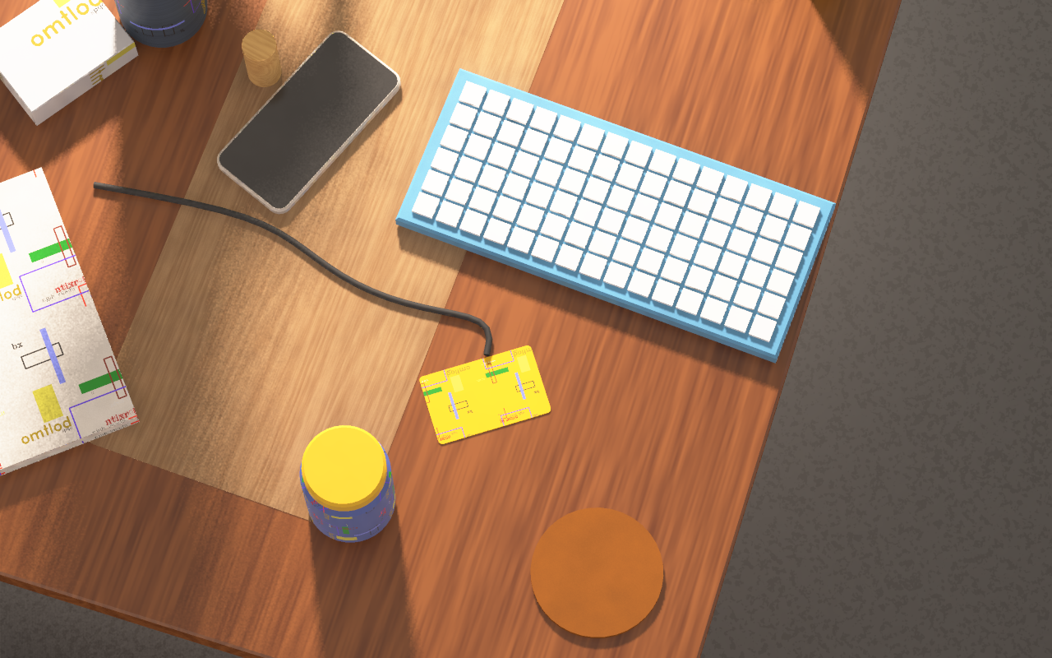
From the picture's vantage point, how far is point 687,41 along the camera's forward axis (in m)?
2.45

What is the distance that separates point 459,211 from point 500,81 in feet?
0.38

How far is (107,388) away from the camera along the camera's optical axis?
2.36m

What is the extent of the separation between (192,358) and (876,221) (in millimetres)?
1114

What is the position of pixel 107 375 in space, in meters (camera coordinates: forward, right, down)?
(2.359, -0.306, 0.034)

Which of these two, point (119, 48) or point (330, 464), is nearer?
point (330, 464)

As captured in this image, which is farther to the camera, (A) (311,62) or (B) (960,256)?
(B) (960,256)

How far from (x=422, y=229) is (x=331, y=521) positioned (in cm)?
24.8

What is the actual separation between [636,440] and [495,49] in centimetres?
32.5

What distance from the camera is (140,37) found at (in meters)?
2.44

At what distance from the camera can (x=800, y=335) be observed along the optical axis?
3267 millimetres

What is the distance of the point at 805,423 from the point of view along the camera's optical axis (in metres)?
3.24

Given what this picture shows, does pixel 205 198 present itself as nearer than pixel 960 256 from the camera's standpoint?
Yes

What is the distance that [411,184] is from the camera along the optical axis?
240.4 centimetres

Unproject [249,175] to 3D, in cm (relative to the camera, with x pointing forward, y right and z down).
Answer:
(241.2, -20.7, -11.5)

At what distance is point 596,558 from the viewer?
232.6 centimetres

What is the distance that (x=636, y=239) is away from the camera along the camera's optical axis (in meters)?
2.39
